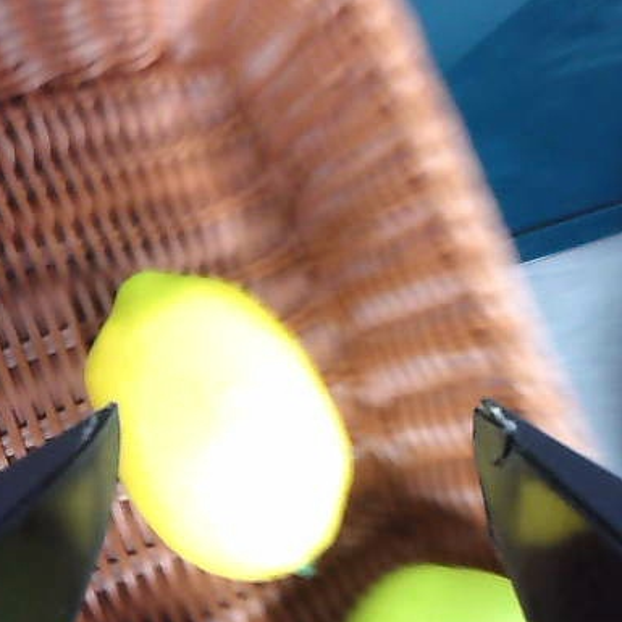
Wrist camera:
Prompt: From fingertips to the lemon located at <235, 459>, what's the distance?
Response: 42 millimeters

Prompt: Seen from my wrist camera, is the brown woven basket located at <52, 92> above or below my line, and how far?
Response: 46 millimeters up

Prompt: Sideways adjustment for the brown woven basket?
Response: 76 millimeters left

